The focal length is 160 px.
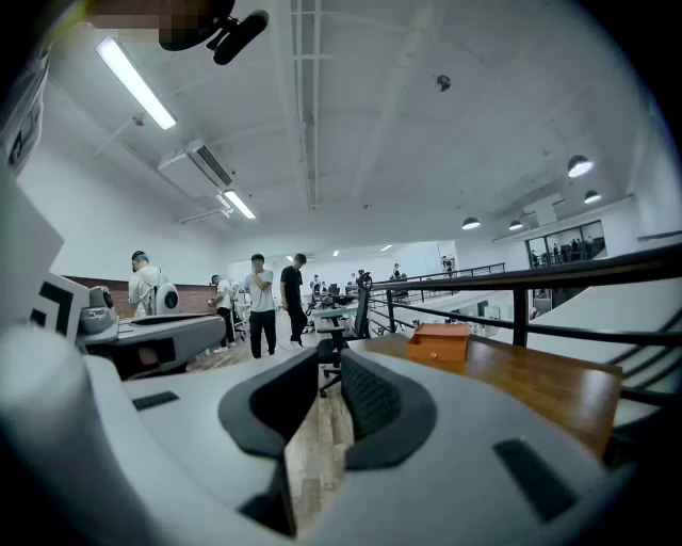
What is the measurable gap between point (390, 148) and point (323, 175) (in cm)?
140.9

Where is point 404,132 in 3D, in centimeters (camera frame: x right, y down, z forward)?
(113.2, -226.4, 202.1)

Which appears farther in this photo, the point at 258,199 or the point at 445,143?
the point at 258,199

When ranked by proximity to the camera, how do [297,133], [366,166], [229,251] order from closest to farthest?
[297,133] < [366,166] < [229,251]

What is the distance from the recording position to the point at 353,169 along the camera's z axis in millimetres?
2916

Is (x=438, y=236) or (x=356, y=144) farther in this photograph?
(x=438, y=236)

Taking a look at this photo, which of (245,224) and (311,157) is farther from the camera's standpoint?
(245,224)

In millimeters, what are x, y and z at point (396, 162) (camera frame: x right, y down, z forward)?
(1244, -2187, 2757)

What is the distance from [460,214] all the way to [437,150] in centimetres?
320.1

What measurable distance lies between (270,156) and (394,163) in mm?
2369

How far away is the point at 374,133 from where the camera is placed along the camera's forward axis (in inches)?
81.52

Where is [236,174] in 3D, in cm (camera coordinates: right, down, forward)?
(-181.6, -177.7, 240.9)

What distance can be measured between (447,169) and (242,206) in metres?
4.39

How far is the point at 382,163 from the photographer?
2.80 meters

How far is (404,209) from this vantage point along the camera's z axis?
4397 mm

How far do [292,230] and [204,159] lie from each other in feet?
9.50

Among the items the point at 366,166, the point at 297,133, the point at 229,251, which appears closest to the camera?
the point at 297,133

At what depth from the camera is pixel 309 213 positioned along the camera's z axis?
4.24 meters

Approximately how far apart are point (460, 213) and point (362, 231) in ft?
11.98

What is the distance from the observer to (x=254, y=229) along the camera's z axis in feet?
13.35

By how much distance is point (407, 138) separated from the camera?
2.13 metres

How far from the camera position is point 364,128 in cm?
196.2

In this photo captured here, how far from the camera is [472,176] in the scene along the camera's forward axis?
116.19 inches
